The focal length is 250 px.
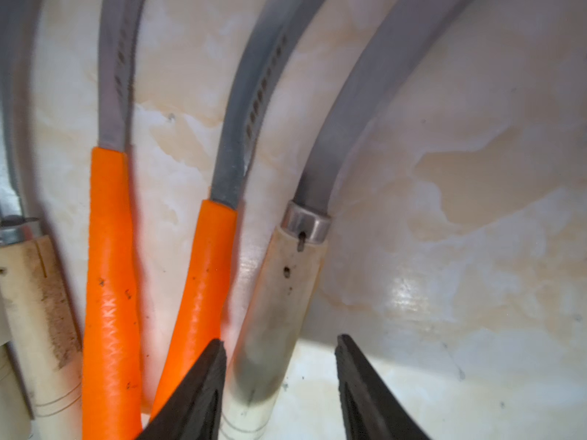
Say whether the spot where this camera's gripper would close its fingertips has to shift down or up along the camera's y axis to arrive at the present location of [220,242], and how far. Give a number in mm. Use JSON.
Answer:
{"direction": "up", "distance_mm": 40}

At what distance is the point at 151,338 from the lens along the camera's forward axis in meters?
0.13

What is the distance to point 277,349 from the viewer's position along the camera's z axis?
3.74 inches

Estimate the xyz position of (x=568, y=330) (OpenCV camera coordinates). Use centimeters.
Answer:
(9.8, 3.7, 9.4)

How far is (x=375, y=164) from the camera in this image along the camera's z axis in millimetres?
91

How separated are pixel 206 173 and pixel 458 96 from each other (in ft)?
0.31

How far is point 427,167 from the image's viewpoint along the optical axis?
0.09 m

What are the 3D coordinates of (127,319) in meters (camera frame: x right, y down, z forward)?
(-0.078, 0.043, 0.113)

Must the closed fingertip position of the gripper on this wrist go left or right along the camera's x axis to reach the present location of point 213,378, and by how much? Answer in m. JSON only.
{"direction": "left", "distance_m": 0.023}

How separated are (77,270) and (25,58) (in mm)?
94

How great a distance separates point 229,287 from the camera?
11.3 centimetres

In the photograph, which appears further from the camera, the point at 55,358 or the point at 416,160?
the point at 55,358

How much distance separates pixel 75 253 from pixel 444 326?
0.17m

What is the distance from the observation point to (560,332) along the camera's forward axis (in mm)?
95

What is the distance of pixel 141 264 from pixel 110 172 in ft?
0.14

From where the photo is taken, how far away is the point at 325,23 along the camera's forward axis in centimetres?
8.3

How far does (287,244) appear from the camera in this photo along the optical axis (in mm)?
87

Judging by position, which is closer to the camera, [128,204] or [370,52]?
[370,52]

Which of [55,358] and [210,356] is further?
[55,358]

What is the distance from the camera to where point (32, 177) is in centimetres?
11.3

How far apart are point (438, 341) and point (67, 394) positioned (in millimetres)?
183

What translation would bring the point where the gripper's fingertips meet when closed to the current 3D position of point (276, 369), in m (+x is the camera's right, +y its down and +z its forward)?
(-0.003, 0.006, 0.001)

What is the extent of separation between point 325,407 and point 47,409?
141mm

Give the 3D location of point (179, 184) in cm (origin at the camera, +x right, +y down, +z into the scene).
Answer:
(-5.0, -1.5, 10.5)

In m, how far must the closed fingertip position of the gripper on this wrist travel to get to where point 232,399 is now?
0.03
